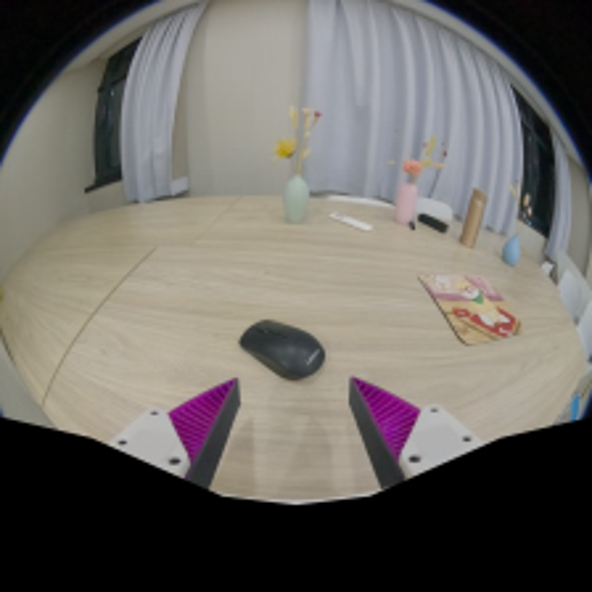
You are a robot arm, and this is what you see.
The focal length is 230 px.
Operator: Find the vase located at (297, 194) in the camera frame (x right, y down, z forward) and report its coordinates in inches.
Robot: (0.1, -10.5, 22.5)
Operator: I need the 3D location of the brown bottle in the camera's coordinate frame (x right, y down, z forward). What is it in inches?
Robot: (23.6, -11.8, 21.2)
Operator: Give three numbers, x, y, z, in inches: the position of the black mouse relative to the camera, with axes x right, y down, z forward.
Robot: (-0.2, 2.5, 9.8)
